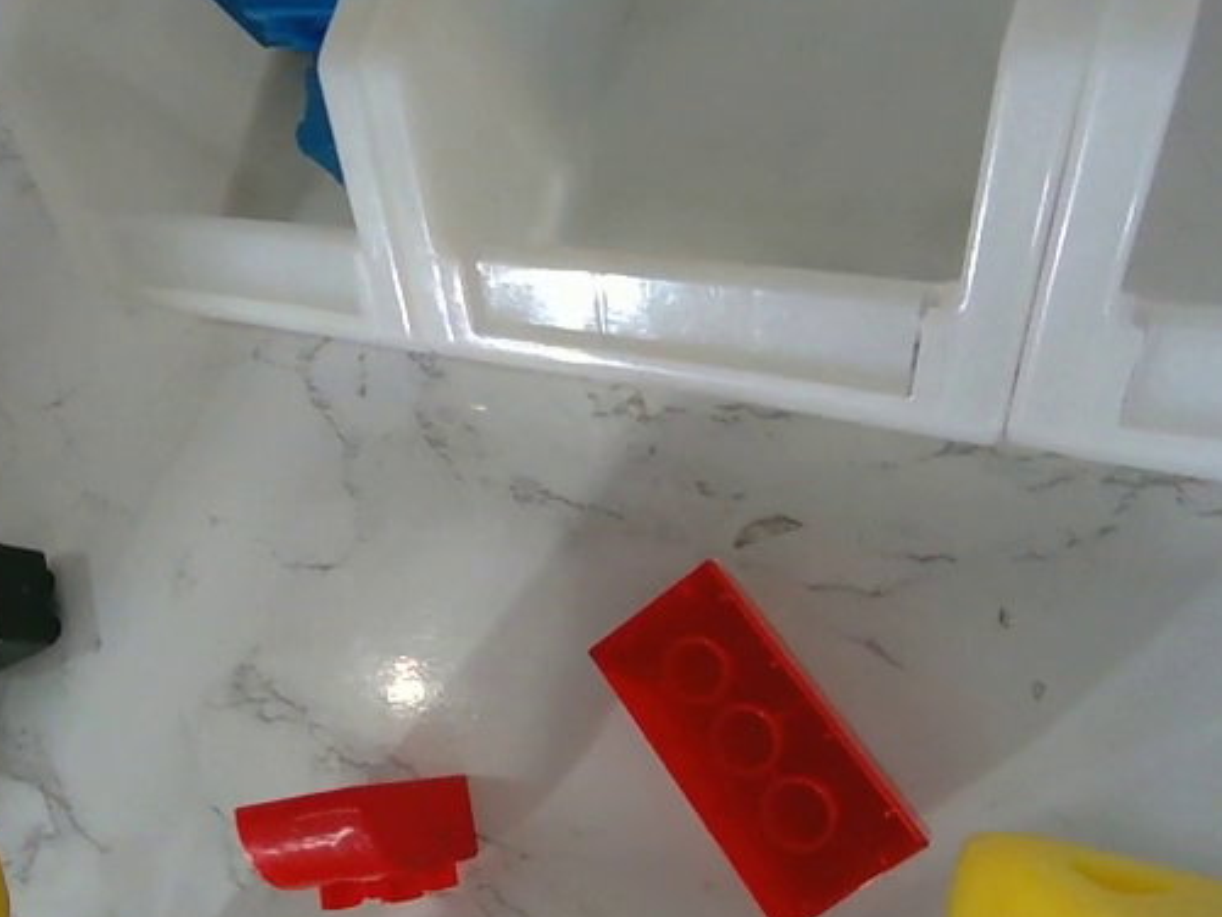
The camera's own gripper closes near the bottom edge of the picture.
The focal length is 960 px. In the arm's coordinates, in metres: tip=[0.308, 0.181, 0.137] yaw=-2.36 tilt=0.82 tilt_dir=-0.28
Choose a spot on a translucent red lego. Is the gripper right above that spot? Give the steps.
Translucent red lego: at (789, 791)
Spot straight below the gripper: (726, 824)
Error right in the picture ~ 0.012 m
Error up in the picture ~ 0.006 m
Picture right, in the arm's axes = (cos(yaw), sin(yaw)) = (cos(-2.36), sin(-2.36)) = (-0.710, -0.704)
Picture up, in the arm's axes = (-sin(yaw), cos(yaw)) = (0.704, -0.710)
Move = error right * picture right + error up * picture up = 0.012 * (-0.710, -0.704) + 0.006 * (0.704, -0.710) = (-0.004, -0.013) m
Goal = tip + move = (0.308, 0.181) + (-0.004, -0.013) = (0.304, 0.168) m
Length of the move = sqrt((-0.004)**2 + (-0.013)**2) = 0.014 m
Lined up (within 0.02 m)? 0.014 < 0.02, so yes
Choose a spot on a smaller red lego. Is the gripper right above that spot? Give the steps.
Smaller red lego: at (391, 842)
Spot straight below the gripper: (726, 824)
Error right in the picture ~ -0.064 m
Error up in the picture ~ -0.004 m
Picture right, in the arm's axes = (cos(yaw), sin(yaw)) = (cos(-2.36), sin(-2.36)) = (-0.710, -0.704)
Picture up, in the arm's axes = (-sin(yaw), cos(yaw)) = (0.704, -0.710)
Move = error right * picture right + error up * picture up = -0.064 * (-0.710, -0.704) + (-0.004) * (0.704, -0.710) = (0.043, 0.048) m
Goal = tip + move = (0.308, 0.181) + (0.043, 0.048) = (0.351, 0.229) m
Length of the move = sqrt(0.043**2 + 0.048**2) = 0.064 m
Lined up (within 0.02 m)? 0.064 >= 0.02, so no
